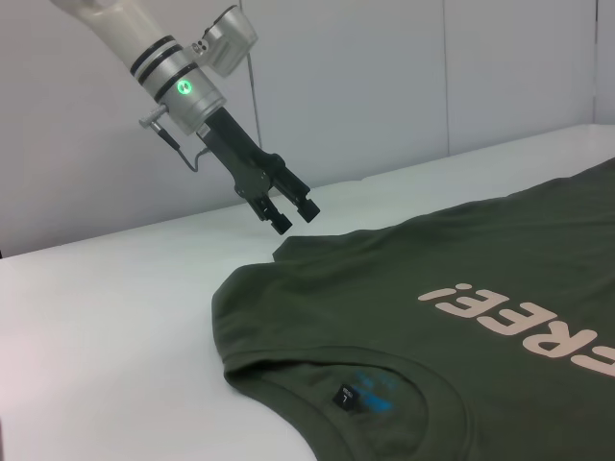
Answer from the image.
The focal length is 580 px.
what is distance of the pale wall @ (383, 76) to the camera ~102.0 centimetres
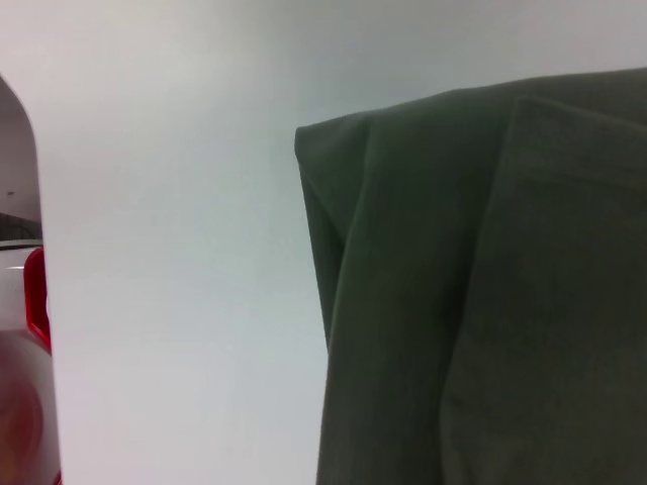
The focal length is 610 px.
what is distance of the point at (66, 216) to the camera ~25.5 centimetres
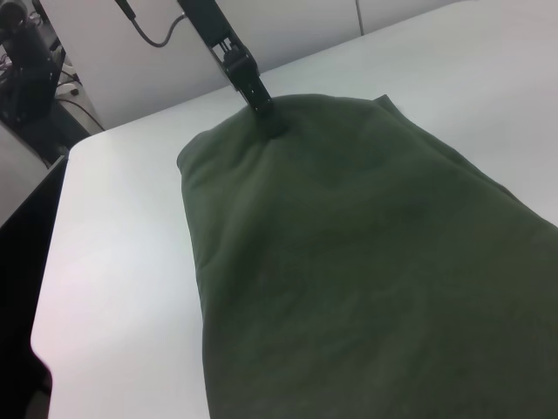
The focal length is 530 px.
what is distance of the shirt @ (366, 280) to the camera ~34.5 centimetres
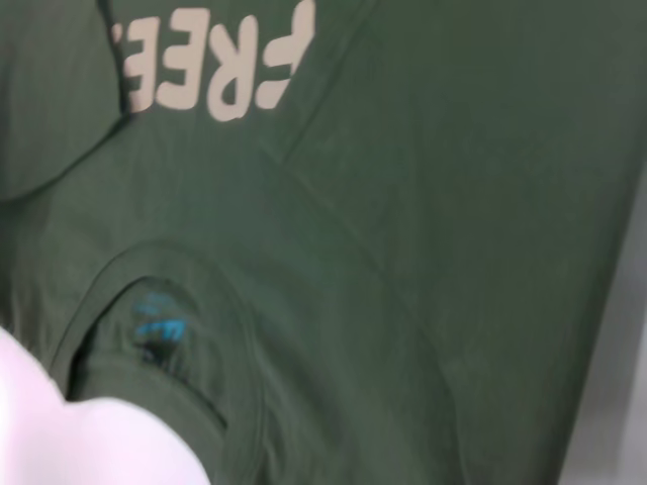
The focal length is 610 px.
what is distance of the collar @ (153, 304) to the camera ~33.1 centimetres
